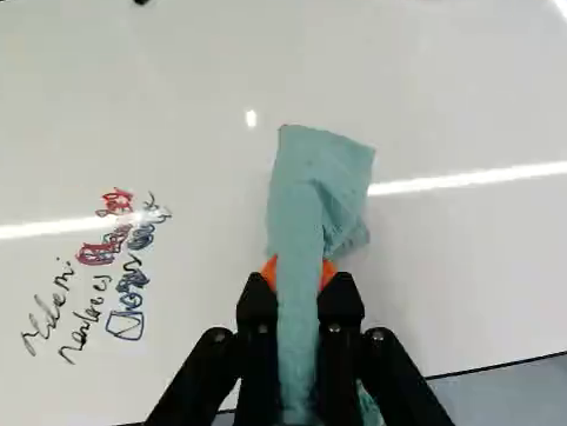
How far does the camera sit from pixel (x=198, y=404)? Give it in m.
about 0.102 meters
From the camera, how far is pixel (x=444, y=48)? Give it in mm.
about 353 millimeters
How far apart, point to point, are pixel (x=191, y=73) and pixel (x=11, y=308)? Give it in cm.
about 31.2 centimeters
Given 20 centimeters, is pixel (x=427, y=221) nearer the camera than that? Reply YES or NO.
NO
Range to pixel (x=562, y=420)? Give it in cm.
about 76.5 centimeters
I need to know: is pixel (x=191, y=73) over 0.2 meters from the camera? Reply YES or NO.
YES
